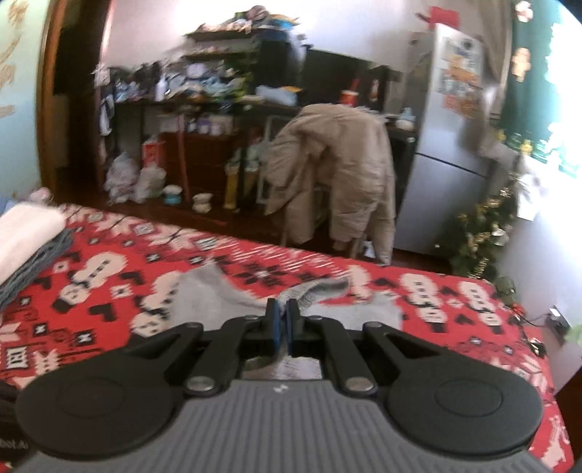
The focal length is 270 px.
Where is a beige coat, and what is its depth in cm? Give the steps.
Pixel: (335, 170)
Endpoints: (265, 180), (394, 185)
Size in pixels = √((394 − 265)² + (185 − 180)²) = 129 px
Real size ≈ 53.6 cm
Depth = focal length × real size / size in pixels = 270 × 53.6 / 129 = 112.2 cm
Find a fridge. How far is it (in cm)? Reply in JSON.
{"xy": [447, 153], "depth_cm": 124.5}
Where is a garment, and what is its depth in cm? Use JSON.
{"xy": [215, 295], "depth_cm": 30.8}
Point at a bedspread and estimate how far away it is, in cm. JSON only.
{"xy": [108, 276], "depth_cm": 32.4}
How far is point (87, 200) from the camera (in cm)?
166.6
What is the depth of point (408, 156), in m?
1.315
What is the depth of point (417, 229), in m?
1.471
